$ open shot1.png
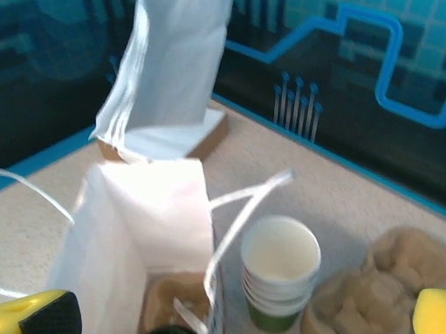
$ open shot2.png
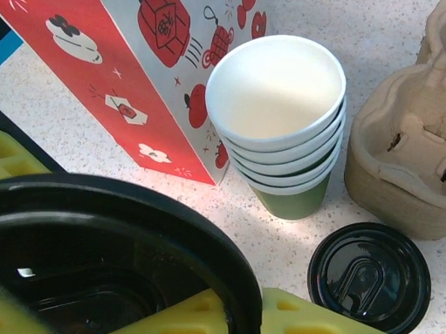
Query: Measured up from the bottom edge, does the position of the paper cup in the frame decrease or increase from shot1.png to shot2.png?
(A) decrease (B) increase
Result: (B) increase
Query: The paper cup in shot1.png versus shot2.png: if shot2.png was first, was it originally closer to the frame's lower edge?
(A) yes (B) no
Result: (B) no
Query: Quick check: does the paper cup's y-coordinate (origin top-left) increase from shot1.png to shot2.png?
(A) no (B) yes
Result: (A) no
